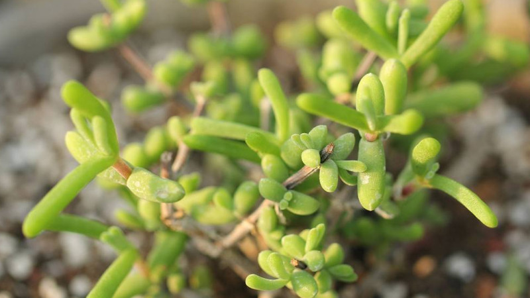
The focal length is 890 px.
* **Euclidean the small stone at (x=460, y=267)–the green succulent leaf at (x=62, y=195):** 0.111 meters
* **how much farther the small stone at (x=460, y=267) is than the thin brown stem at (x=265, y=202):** 0.053 meters
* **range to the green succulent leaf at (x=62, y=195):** 0.152 meters
